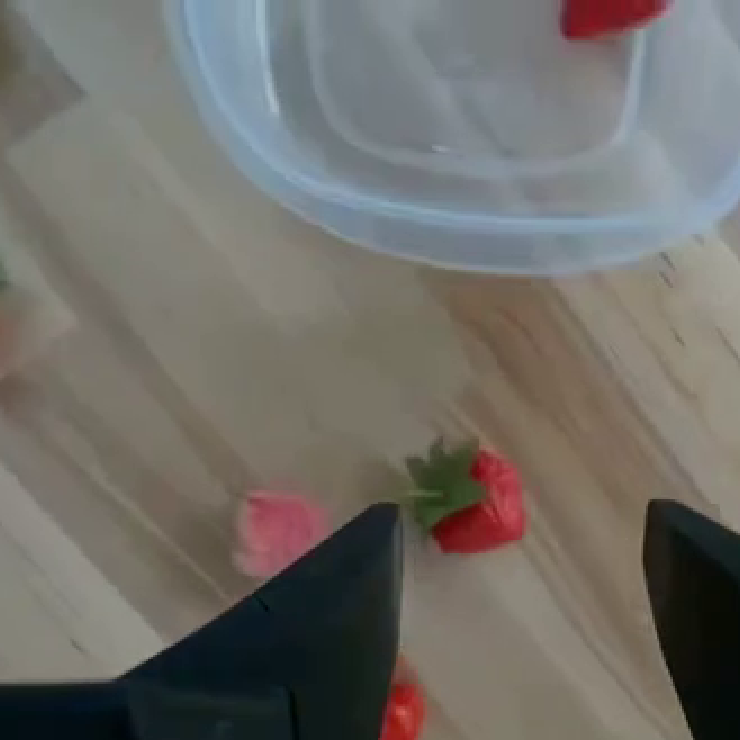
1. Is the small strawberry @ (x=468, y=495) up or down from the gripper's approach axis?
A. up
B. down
B.
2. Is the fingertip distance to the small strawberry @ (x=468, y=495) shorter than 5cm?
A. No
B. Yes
A.
